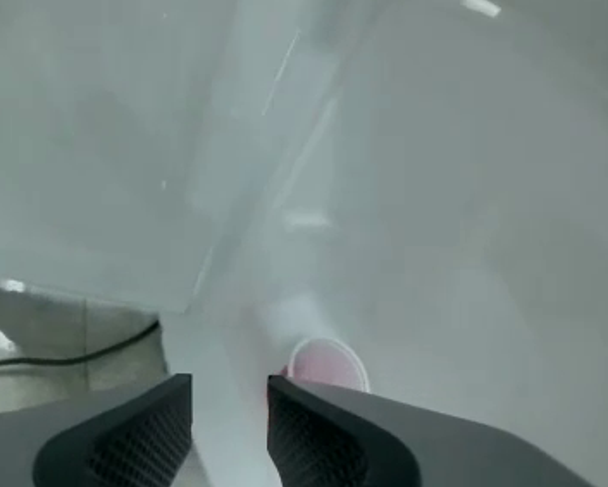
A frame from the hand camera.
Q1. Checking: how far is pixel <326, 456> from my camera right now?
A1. 6.7 cm

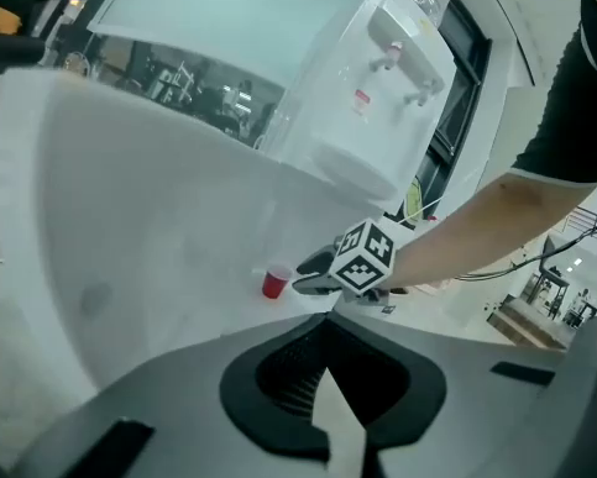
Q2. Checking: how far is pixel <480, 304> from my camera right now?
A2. 80.7 cm

